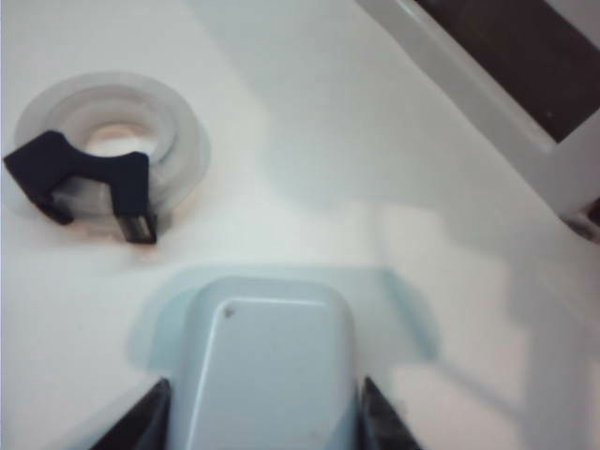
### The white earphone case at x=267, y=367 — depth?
93 millimeters

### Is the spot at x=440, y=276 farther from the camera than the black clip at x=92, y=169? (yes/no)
yes

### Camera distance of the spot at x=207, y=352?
92 millimeters

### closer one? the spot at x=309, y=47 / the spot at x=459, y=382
the spot at x=459, y=382

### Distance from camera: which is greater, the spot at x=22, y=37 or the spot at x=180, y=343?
the spot at x=22, y=37

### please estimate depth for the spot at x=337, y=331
101 millimeters

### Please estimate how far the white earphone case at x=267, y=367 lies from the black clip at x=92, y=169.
69 millimeters

